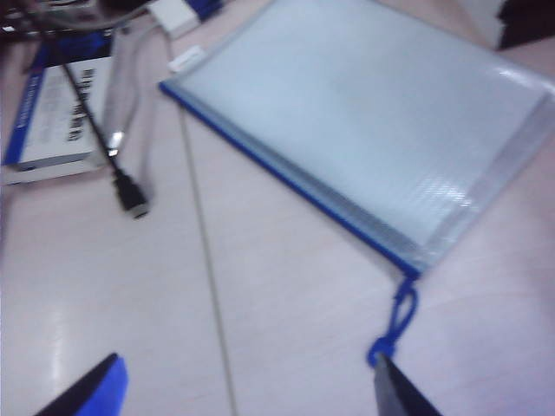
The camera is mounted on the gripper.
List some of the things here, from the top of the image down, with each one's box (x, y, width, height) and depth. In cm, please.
white power adapter: [147, 0, 53, 39], 45.9 cm
black USB cable: [13, 0, 136, 218], 34.7 cm
white cable: [112, 23, 48, 120], 39.4 cm

